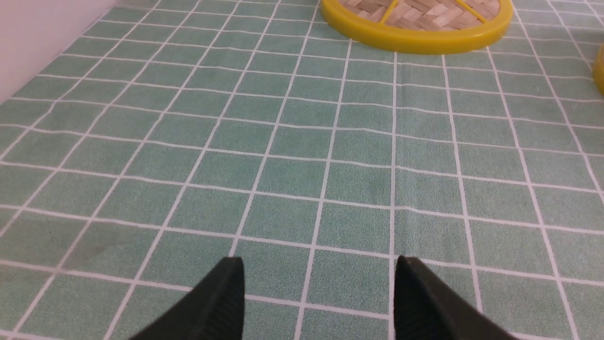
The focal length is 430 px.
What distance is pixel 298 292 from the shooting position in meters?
0.238

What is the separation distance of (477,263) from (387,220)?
59mm

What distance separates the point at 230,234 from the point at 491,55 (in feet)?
1.121

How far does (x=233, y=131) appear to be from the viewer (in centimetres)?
34.2

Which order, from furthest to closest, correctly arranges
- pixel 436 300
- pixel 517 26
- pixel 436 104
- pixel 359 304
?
pixel 517 26 → pixel 436 104 → pixel 359 304 → pixel 436 300

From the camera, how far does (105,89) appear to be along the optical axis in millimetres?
382

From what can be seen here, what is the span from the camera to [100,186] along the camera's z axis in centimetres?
29.4

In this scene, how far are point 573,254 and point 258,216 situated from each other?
0.196m

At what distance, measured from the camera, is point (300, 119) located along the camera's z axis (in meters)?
0.356

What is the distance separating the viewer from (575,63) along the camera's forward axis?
0.437m

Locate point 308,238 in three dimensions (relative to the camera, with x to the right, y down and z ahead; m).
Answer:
(0.002, 0.040, 0.265)

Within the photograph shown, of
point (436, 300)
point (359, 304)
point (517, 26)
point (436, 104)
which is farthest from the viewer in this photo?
point (517, 26)

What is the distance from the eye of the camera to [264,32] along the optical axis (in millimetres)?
473

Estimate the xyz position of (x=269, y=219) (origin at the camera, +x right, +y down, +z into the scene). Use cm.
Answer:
(-2.3, 2.9, 27.5)

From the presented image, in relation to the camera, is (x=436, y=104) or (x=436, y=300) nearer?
(x=436, y=300)

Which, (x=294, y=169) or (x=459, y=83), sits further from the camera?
(x=459, y=83)

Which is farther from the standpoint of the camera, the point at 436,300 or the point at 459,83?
the point at 459,83

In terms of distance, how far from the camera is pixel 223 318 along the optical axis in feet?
0.312

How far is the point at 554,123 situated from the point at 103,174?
360 mm

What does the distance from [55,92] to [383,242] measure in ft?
1.021

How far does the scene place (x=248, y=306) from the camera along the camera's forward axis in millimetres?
230

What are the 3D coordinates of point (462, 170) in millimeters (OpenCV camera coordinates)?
(116, -3, 315)

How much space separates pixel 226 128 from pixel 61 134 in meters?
0.127
